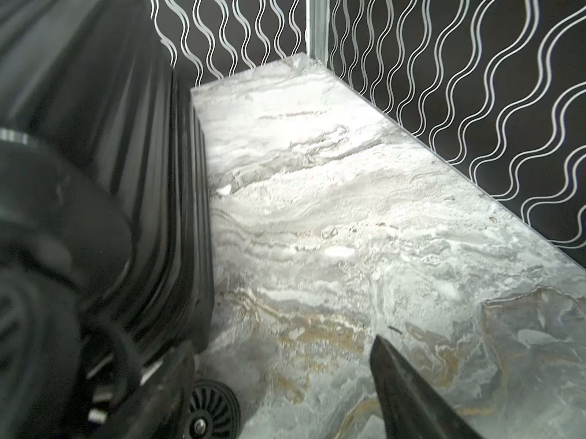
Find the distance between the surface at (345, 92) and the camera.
19.8 inches.
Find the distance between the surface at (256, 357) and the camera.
9.2 inches.
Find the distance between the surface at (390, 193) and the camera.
13.3 inches.
